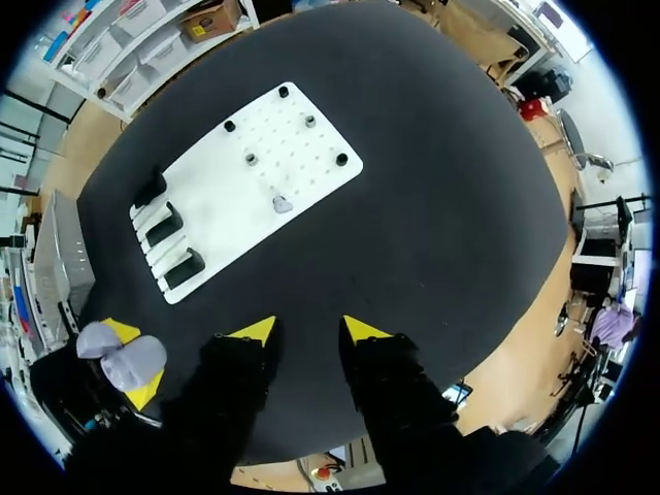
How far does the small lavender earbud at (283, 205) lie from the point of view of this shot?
19.7 cm
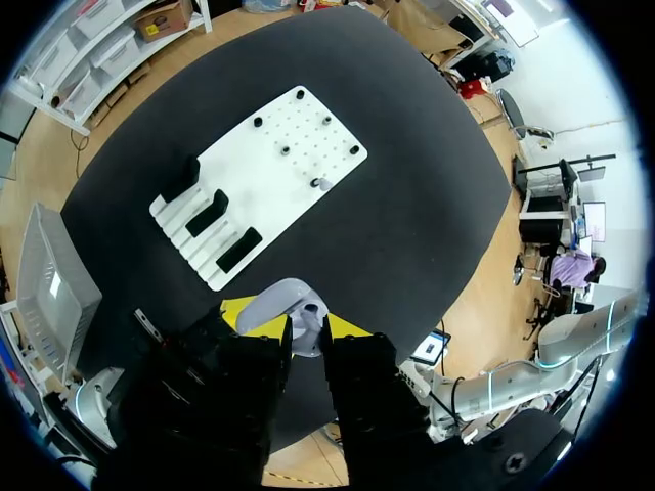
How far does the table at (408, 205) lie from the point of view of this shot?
32.9 cm
